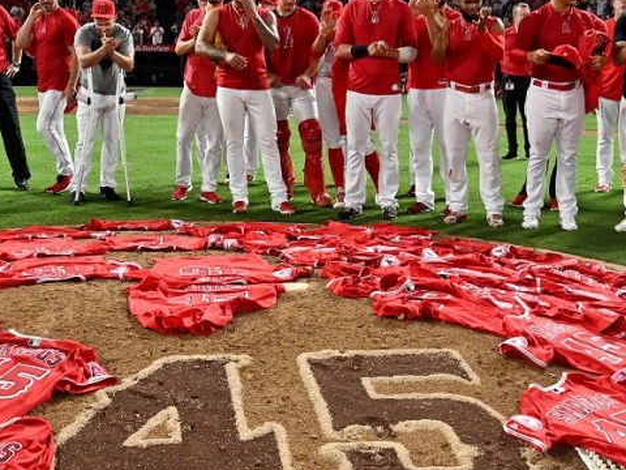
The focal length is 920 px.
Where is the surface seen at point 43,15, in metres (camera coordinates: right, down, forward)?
(-3.19, -2.59, 10.86)

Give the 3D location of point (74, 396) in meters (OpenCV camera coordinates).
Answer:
(-1.23, 0.83, 4.67)

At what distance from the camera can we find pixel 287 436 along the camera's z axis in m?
4.32

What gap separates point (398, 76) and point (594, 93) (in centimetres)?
299

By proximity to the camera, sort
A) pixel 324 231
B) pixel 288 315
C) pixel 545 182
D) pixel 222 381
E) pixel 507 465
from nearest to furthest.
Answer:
pixel 507 465, pixel 222 381, pixel 288 315, pixel 324 231, pixel 545 182

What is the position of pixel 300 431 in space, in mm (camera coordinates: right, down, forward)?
(-60, 943, 4373)

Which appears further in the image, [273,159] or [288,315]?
[273,159]

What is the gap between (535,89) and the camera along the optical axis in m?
9.04

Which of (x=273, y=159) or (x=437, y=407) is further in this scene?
(x=273, y=159)

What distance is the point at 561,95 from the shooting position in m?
8.90

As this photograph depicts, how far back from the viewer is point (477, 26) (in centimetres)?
897

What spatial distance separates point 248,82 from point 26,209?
2.83 meters

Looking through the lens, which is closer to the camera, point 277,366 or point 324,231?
point 277,366

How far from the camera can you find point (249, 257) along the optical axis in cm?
738

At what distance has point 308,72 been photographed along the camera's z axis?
10018 mm

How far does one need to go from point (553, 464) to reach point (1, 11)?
30.4 feet

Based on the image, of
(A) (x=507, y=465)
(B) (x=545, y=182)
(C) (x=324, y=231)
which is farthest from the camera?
(B) (x=545, y=182)

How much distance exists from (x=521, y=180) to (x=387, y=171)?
3385mm

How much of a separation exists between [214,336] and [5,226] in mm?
4455

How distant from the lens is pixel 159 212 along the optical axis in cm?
995

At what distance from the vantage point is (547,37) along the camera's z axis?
8.85 meters

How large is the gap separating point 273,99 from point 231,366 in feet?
18.0

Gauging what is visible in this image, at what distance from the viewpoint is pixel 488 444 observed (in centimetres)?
432
